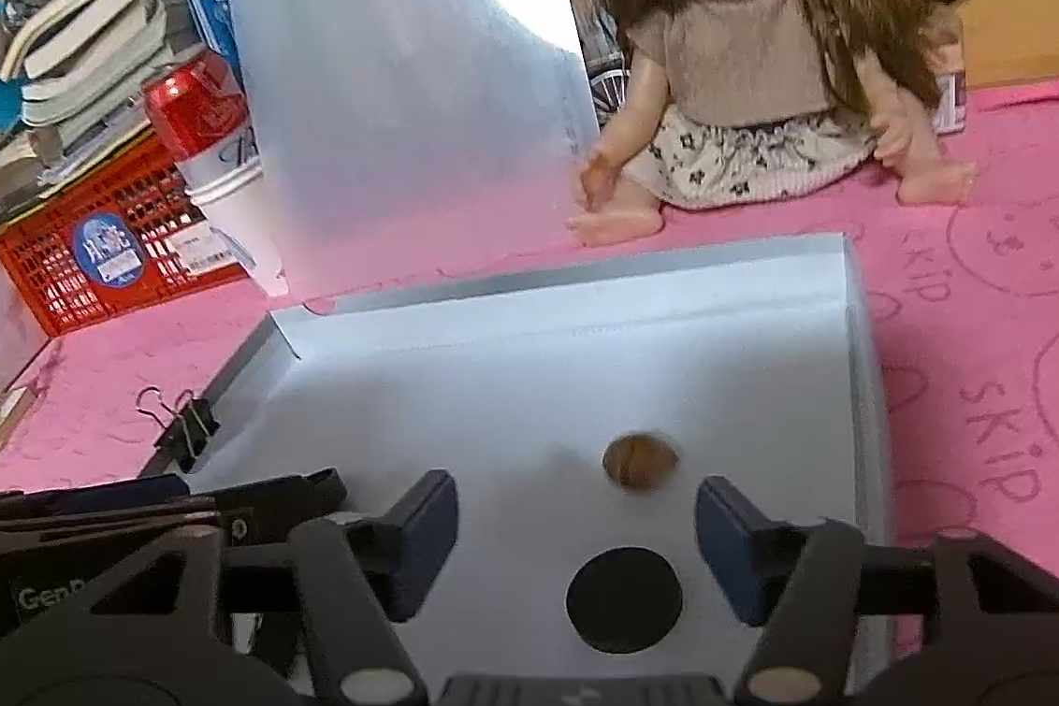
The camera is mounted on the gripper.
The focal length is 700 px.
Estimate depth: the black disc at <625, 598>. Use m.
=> 0.19 m
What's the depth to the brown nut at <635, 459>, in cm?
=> 23 cm
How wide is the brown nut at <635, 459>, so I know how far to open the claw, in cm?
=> 2 cm
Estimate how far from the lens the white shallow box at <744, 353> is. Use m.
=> 0.26 m
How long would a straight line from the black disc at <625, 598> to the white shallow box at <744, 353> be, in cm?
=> 11 cm
